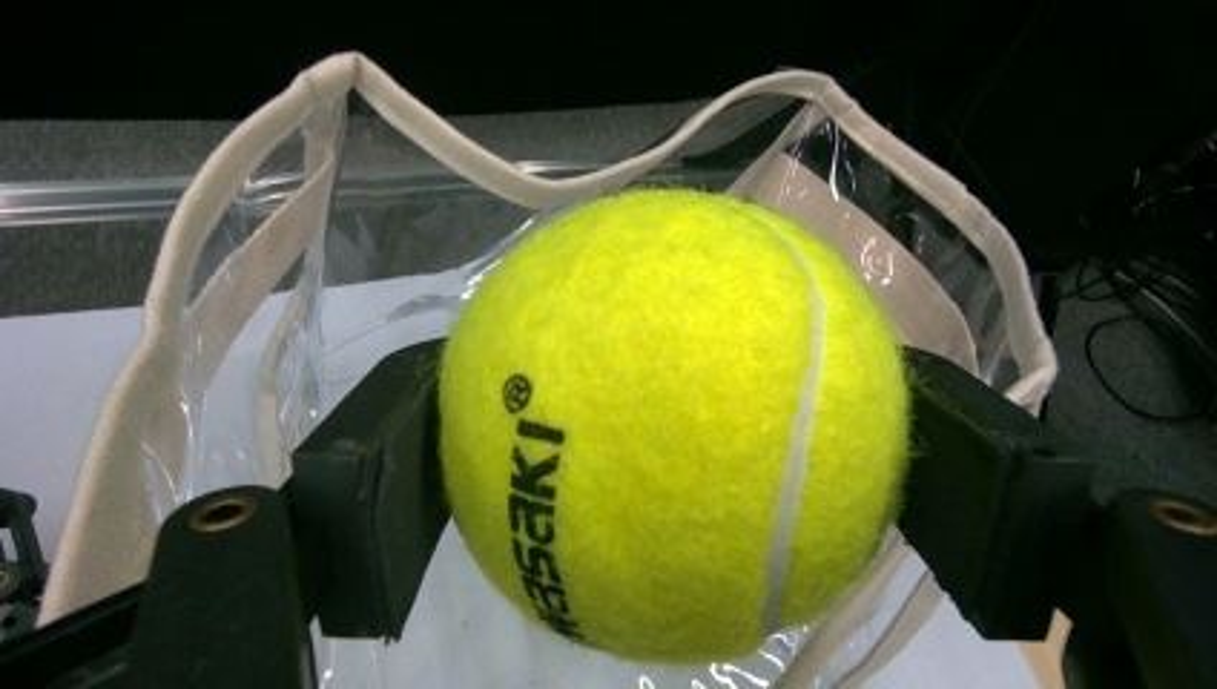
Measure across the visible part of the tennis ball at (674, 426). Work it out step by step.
Real size ~ 5.7 cm
Opposite edges: (443, 426), (905, 426)
Size in the image = 905 - 443 = 462 px
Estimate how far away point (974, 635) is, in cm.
32.4
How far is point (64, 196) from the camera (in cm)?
108.0
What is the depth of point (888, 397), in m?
0.07
